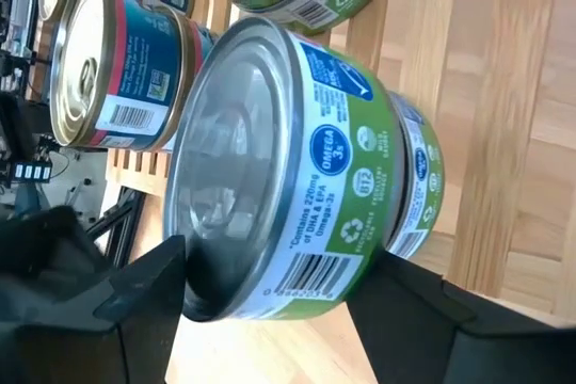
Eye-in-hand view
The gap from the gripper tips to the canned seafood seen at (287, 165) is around two inches.
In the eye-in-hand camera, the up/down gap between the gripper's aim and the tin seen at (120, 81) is two inches up.
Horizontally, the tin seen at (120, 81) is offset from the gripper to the left.
